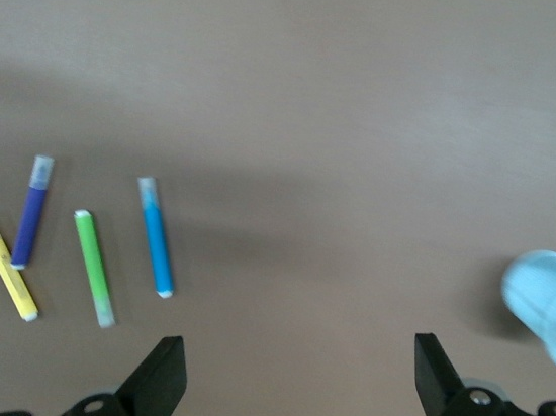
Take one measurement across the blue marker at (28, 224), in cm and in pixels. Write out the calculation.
Real size ≈ 12.9 cm
Edge pixels: (18, 268), (45, 156)
Size in pixels = √((45 - 18)² + (268 - 156)²) = 115 px
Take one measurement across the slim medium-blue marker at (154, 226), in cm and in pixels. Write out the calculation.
Real size ≈ 13.3 cm
Edge pixels: (146, 177), (166, 297)
Size in pixels = √((166 - 146)² + (297 - 177)²) = 122 px
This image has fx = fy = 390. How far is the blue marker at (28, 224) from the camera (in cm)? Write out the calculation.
Distance from the camera = focal length · real size / size in pixels = 390 · 12.9 / 115 = 43.7 cm
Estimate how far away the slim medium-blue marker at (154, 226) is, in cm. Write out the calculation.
Distance from the camera = focal length · real size / size in pixels = 390 · 13.3 / 122 = 42.5 cm
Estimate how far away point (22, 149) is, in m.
0.424
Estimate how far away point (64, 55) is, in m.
0.409
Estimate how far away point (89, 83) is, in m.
0.412
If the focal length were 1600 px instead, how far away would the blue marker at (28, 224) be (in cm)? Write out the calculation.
Distance from the camera = focal length · real size / size in pixels = 1600 · 12.9 / 115 = 179.5 cm
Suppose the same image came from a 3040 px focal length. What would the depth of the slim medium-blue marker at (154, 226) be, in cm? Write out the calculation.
Distance from the camera = focal length · real size / size in pixels = 3040 · 13.3 / 122 = 331.4 cm
